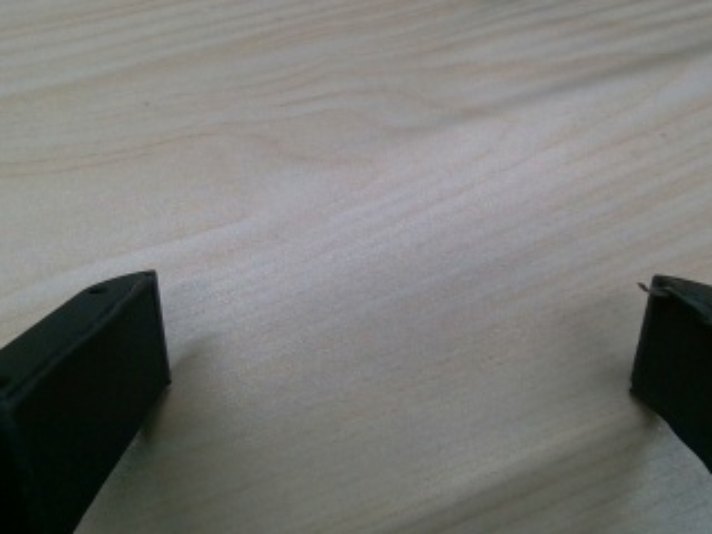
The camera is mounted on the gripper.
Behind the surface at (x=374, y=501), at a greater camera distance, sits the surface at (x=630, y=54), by 0.051m.
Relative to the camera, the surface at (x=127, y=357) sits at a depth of 0.073m.
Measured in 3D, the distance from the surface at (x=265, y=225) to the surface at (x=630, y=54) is 0.118m.
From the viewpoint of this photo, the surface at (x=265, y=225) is 0.116m away.
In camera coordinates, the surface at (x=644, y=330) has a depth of 0.082m.
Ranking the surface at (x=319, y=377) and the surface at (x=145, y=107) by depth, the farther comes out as the surface at (x=145, y=107).
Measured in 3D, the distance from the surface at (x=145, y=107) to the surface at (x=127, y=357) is 0.086m.
